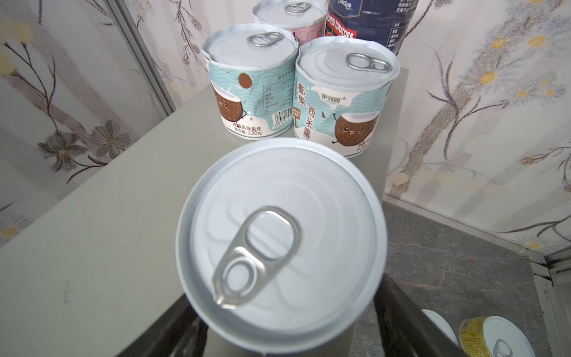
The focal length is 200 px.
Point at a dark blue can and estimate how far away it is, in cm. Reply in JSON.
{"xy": [373, 20], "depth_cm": 15.4}
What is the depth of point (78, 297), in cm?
11.1
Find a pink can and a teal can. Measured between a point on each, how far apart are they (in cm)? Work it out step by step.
Pink can: at (296, 16), depth ~ 19.7 cm
Teal can: at (250, 52), depth ~ 15.3 cm
Difference in the image plane ~ 6.7 cm
Depth difference = 19.7 - 15.3 = 4.4 cm
Distance = sqrt(difference in the image plane**2 + depth difference**2) = sqrt(6.7**2 + 4.4**2) = 8.0 cm
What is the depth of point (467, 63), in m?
0.334
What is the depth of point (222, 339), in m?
0.102
